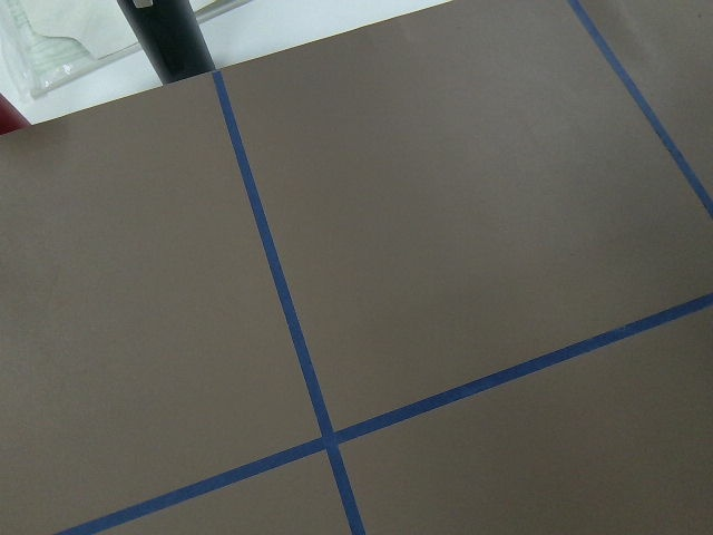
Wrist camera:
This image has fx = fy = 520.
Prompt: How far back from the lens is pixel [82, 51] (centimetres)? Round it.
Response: 68 centimetres

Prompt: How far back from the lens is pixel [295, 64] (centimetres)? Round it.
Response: 56 centimetres

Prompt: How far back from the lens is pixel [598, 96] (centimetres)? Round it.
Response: 53 centimetres

